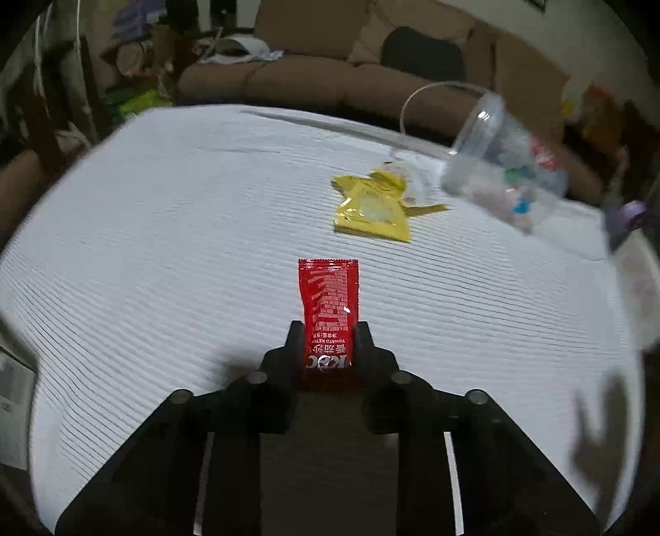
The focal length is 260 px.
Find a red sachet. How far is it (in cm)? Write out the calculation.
Position in the image: (330, 307)
Edge pixels: (304, 314), (358, 313)
Size in the image = sqrt((358 - 304)**2 + (314 - 313)**2) = 54 px
True size ~ 2.8 cm
Distance = focal length * true size / size in the image = 260 * 2.8 / 54 = 13.5 cm
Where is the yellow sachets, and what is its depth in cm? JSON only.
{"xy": [371, 205], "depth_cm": 18.1}
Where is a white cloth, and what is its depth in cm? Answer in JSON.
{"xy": [165, 247], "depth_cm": 14.9}
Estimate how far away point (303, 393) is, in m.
0.11
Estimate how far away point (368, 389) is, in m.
0.07
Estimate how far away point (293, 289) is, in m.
0.14
